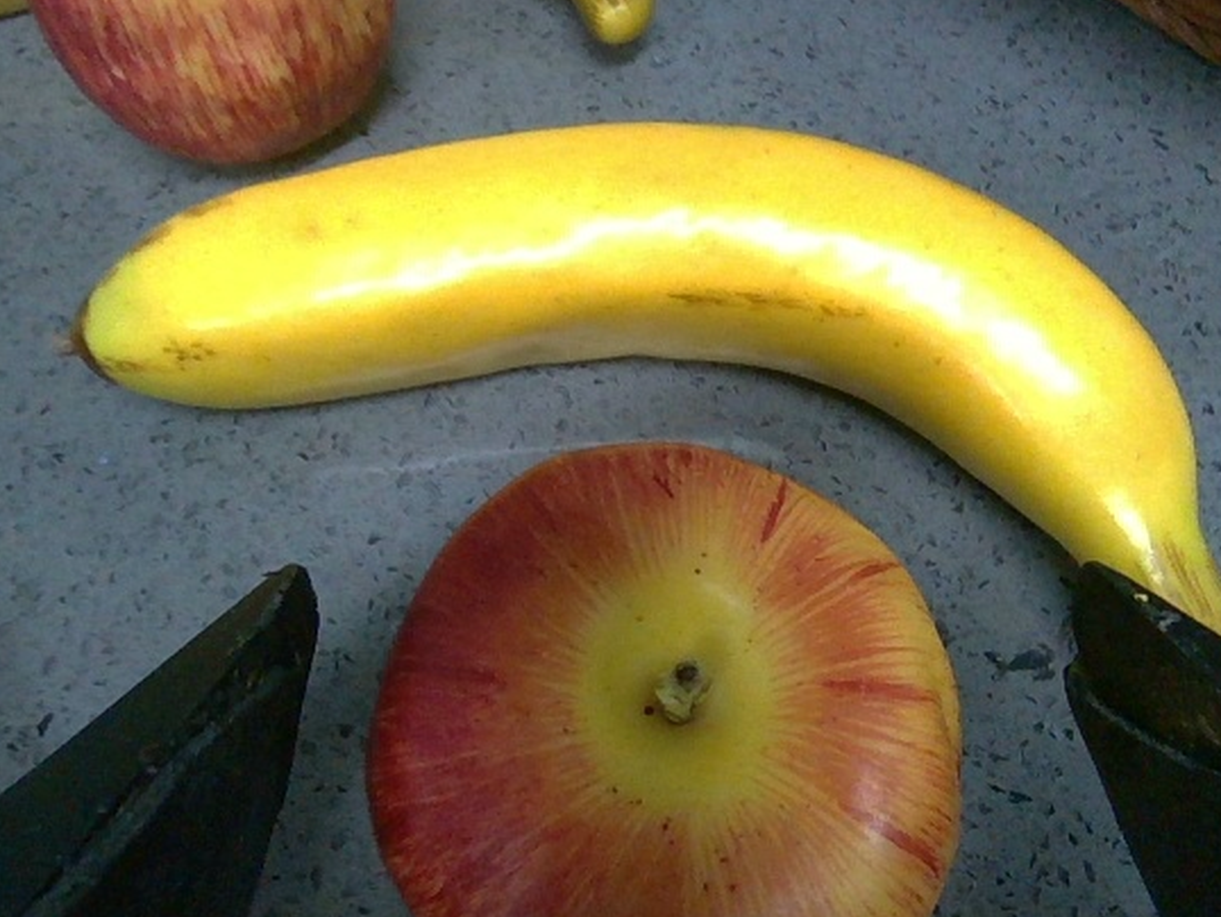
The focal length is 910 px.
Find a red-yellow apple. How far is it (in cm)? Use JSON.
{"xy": [663, 693], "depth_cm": 9.1}
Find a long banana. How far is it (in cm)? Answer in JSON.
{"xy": [645, 266], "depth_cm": 14.6}
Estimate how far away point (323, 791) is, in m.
0.140
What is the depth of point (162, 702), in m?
0.075
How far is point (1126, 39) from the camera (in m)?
0.222
